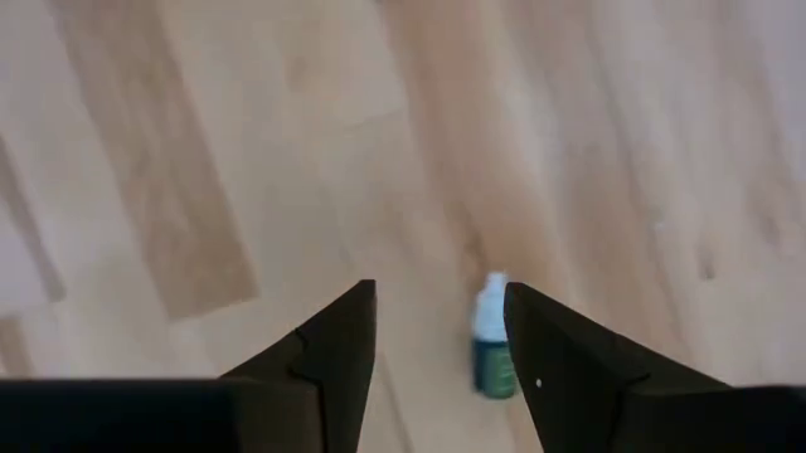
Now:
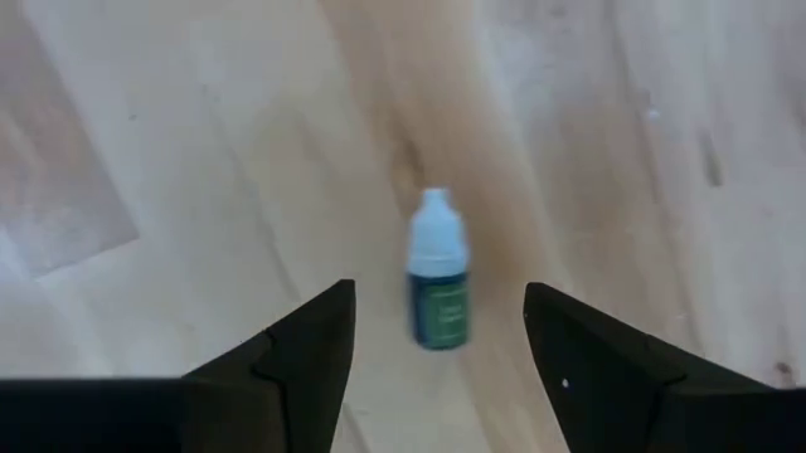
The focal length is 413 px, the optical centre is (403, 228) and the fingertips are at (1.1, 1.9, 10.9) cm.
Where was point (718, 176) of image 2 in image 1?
[711, 274]
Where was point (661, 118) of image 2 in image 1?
[667, 226]
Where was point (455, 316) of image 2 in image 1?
[509, 372]
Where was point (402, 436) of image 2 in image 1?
out of view
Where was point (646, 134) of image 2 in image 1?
[655, 238]
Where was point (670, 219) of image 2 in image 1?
[675, 305]
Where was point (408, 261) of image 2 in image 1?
[473, 328]
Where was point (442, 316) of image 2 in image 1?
[501, 372]
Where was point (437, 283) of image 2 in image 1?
[496, 346]
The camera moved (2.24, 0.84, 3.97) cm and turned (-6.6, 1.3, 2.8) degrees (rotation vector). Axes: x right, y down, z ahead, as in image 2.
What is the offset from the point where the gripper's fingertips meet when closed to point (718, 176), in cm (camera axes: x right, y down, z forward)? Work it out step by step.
Match in image 1: (711, 274)
Lens distortion: small
With the camera's turn undone = (711, 274) rotated by (6.6, -1.3, -2.8) degrees = (696, 211)
Shift in y = 211 - 176 = 35 px
Pixels from centre = 211 - 228 = -17 px
Depth = (focal length * move down - pixels from centre * move ahead) / shift = (413 * 0.84 - (-17) * 3.97) / 35 = (346.92 - (-67.49)) / 35 = 414.41 / 35 = 11.8 cm
Right of the camera = (x - centre x) * depth / focal length = (718 - 403) * 11.8 / 413 = 9.0 cm
Down from the camera = (y - centre y) * depth / focal length = (176 - 228) * 11.8 / 413 = -1.5 cm
From the fingertips = (right, down, depth) - fingertips = (9.0, -1.5, 11.8) - (1.1, 1.9, 10.9) = (7.9, -3.4, 0.9) cm
Between the fingers? no
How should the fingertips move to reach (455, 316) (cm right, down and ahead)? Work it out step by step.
Match in image 1: (509, 372)
Lens distortion: small
With the camera's turn undone = (509, 372) rotated by (6.6, -1.3, -2.8) degrees = (501, 315)
Shift in x = 501 - 455 = 46 px
Pixels from centre = 501 - 403 = 98 px
Depth = (focal length * move right - pixels from centre * move ahead) / shift = (413 * 2.24 - 98 * 3.97) / 46 = (925.12 - 389.06) / 46 = 536.06 / 46 = 11.7 cm
Right of the camera = (x - centre x) * depth / focal length = (455 - 403) * 11.7 / 413 = 1.5 cm
Down from the camera = (y - centre y) * depth / focal length = (316 - 228) * 11.7 / 413 = 2.5 cm
From the fingertips = (right, down, depth) - fingertips = (1.5, 2.5, 11.7) - (1.1, 1.9, 10.9) = (0.4, 0.6, 0.8) cm
Between the fingers? maybe
